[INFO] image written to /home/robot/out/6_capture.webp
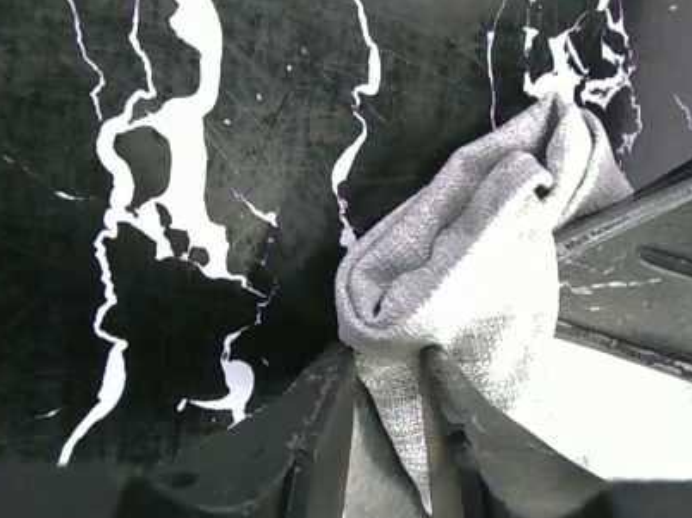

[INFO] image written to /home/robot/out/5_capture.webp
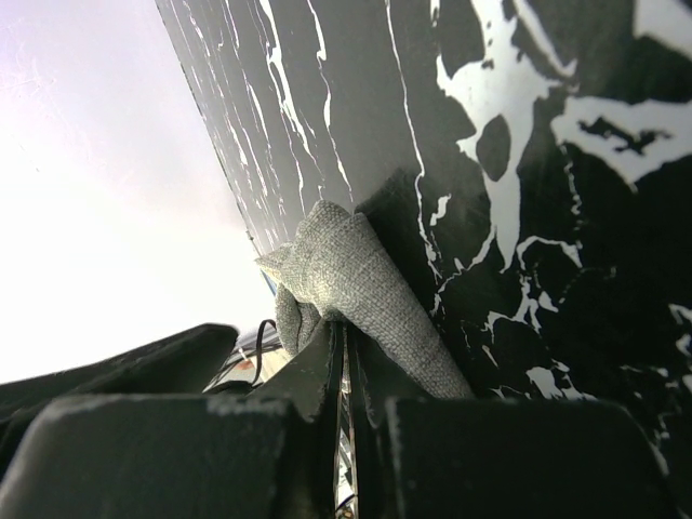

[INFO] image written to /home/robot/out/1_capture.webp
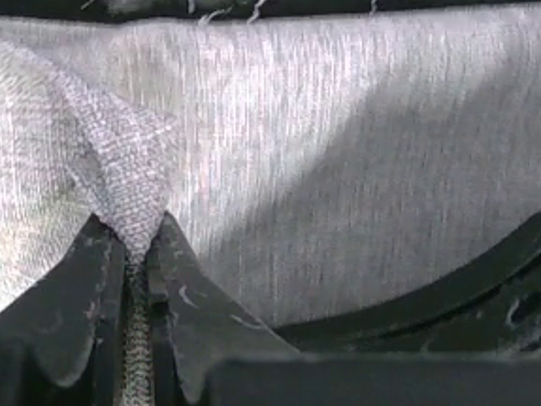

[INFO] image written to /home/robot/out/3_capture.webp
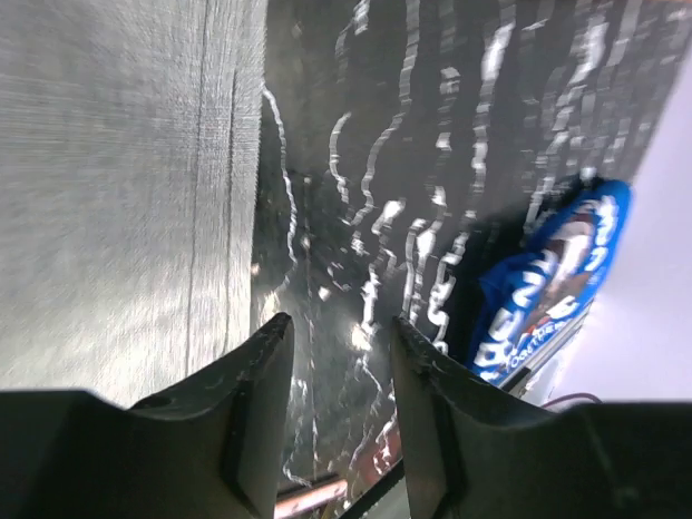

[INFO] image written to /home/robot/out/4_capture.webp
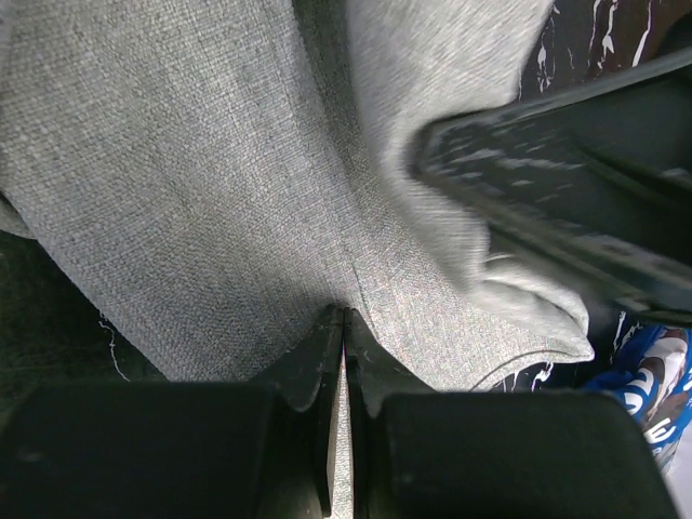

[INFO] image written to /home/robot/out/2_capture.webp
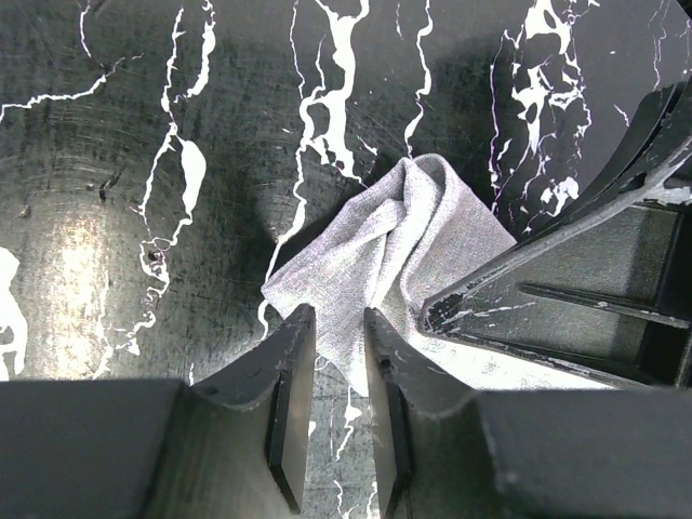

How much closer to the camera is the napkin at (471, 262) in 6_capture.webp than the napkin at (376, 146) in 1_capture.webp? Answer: 6.2 cm.
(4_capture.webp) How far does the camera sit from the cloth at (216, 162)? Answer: 11.6 cm.
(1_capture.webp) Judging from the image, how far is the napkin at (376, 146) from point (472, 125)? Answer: 2.7 cm.
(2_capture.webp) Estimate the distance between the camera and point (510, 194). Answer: 20.7 cm.
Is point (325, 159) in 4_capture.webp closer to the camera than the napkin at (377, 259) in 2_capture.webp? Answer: Yes.
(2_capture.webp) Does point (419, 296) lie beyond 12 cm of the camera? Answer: Yes.
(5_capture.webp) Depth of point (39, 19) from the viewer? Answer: 43.9 cm.
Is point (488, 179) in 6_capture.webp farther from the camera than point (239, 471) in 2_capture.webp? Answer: Yes.
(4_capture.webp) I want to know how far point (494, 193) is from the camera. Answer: 9.6 cm.
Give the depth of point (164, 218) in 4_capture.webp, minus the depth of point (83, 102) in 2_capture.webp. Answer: -3.1 cm.
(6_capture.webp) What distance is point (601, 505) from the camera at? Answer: 3.9 cm.
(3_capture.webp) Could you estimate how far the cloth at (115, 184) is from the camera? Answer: 12.7 cm.
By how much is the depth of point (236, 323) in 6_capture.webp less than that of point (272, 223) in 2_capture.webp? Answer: 3.3 cm.
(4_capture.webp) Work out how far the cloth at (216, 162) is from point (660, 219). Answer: 11.5 cm.
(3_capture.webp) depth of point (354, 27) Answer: 16.0 cm.
